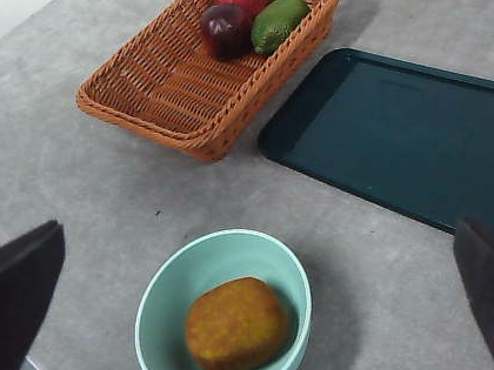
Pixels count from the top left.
Only counting the approach direction, the plate at (438, 147) is forward of the fingertip plane by 30.9 cm.
For alignment with the plate at (438, 147), the direction of travel is right.
The lateral shift required before the jaws line up with the bowl at (168, 300) is 6.4 cm left.
The yellow-brown fruit at (239, 325) lies ahead of the gripper tips, along the gripper axis, by 16.7 cm.
For a straight-on approach to the yellow-brown fruit at (239, 325), shift the end effector 1.3 cm left and 18.4 cm down.
